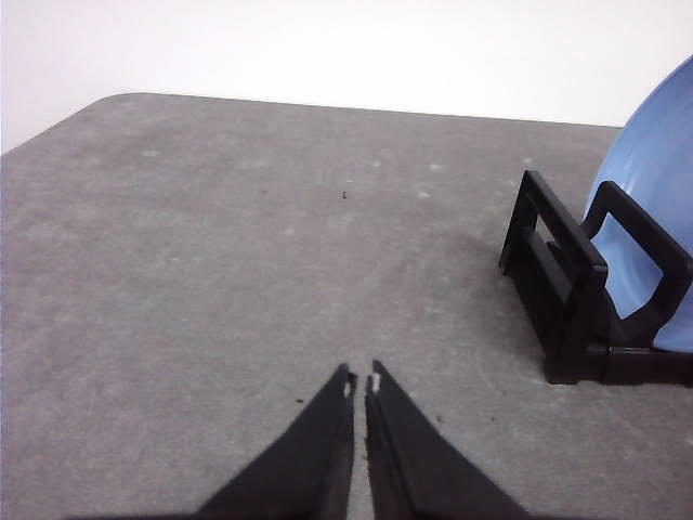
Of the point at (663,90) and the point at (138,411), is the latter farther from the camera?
no
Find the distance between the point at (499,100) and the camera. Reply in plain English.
Seen from the camera, the point at (499,100) lies at a depth of 68.4 cm.
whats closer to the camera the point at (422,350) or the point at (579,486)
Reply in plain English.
Between the point at (422,350) and the point at (579,486), the lens is nearest to the point at (579,486).
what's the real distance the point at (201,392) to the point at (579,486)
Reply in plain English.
As the crow flies, the point at (201,392) to the point at (579,486) is 19.0 cm.
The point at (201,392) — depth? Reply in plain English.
The depth of the point at (201,392) is 26.0 cm.
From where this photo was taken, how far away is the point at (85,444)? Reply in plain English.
The point at (85,444) appears at a camera distance of 23.0 cm.
